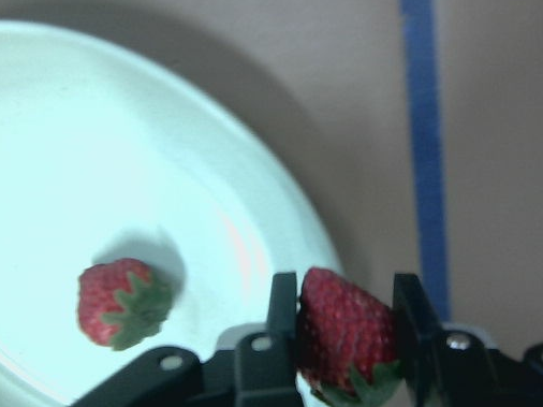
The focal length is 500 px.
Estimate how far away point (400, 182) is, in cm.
17.3
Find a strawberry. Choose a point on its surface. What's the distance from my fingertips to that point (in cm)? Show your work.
Where the fingertips would meet: pixel (347, 305), depth: about 15.9 cm
Strawberry: pixel (125, 303), depth: about 18.9 cm
Ahead = object depth - fingertip depth = 18.9 - 15.9 = 3.0 cm
Right of the fingertips: about -8.2 cm
Down from the fingertips: about 0.7 cm
Straight-line distance = sqrt(ahead^2 + right^2 + down^2) = sqrt(3.0^2 + (-8.2)^2 + 0.7^2) = 8.8 cm
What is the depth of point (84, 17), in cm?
16.6
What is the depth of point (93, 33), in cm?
16.8
